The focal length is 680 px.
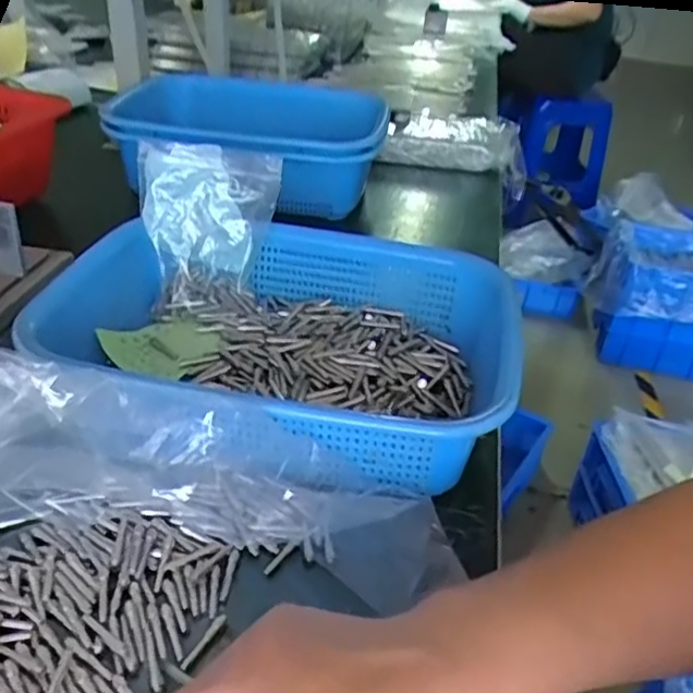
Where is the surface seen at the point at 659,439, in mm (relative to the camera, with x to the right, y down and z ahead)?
(584, 174, 1266)

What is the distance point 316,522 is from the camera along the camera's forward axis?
36.2cm

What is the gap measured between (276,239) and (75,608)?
0.974 feet

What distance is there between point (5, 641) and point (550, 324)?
2082mm

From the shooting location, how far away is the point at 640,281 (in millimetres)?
1762

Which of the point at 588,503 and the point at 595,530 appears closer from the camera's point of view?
the point at 595,530

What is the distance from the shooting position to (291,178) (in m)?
0.690

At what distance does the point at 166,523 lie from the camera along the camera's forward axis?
352mm

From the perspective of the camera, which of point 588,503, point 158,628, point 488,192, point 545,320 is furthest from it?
point 545,320

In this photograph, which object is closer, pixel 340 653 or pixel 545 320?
pixel 340 653

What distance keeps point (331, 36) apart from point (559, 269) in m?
1.255

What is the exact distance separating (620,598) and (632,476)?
39.24 inches

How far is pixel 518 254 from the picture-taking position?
2.319 meters

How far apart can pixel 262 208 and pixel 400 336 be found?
0.137 m

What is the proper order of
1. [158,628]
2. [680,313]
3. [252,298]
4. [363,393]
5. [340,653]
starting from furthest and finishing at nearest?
[680,313], [252,298], [363,393], [158,628], [340,653]

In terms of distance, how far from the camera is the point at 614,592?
29.3 centimetres

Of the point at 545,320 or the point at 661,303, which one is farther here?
the point at 545,320

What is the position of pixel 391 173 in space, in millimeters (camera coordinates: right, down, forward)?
(61, -232, 912)

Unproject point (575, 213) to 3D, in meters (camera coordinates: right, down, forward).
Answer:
(0.794, -0.462, 2.350)

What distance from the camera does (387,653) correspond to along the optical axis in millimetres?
243

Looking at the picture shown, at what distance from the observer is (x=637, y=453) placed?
1.265 metres

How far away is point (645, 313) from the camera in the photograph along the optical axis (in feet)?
5.928

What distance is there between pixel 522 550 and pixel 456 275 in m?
1.080
